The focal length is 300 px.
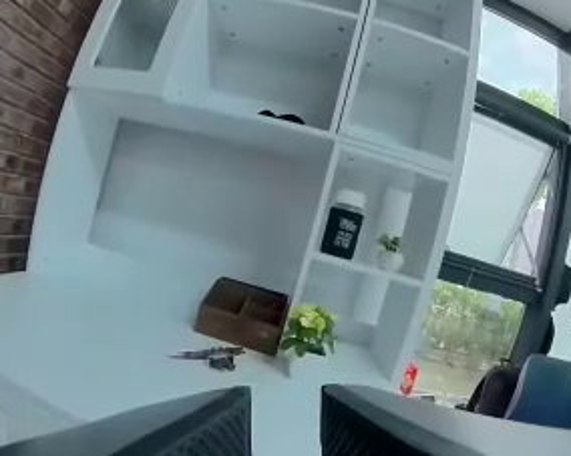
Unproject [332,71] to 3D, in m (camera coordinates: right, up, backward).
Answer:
(0.146, 0.486, -0.880)

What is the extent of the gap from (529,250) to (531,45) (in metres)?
1.135

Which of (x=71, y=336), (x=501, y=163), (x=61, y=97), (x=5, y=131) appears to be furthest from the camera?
(x=501, y=163)

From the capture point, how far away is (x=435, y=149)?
730 millimetres

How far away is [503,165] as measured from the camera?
1315mm

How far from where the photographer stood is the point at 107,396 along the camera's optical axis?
0.343 m

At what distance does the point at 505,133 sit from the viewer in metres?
1.299

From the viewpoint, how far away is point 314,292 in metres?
0.950

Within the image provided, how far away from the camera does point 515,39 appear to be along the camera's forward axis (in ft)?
4.198

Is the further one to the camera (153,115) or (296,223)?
(296,223)

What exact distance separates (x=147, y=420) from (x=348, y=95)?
68.3cm

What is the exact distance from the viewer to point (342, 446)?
9.1cm

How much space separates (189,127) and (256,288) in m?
0.493

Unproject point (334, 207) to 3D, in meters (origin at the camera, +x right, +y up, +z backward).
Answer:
(0.113, 0.046, -0.690)

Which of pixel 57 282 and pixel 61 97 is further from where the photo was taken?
pixel 61 97

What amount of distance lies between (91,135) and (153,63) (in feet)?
1.036

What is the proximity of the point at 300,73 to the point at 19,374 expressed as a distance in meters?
0.978

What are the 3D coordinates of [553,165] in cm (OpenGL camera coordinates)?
(138.3, 33.4, -126.5)

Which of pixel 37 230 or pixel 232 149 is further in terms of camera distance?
pixel 232 149

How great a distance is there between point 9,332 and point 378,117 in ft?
3.332

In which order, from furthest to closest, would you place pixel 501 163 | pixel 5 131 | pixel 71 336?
pixel 501 163
pixel 5 131
pixel 71 336

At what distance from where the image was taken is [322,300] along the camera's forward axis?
948mm

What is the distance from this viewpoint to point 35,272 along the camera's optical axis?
66.5 cm
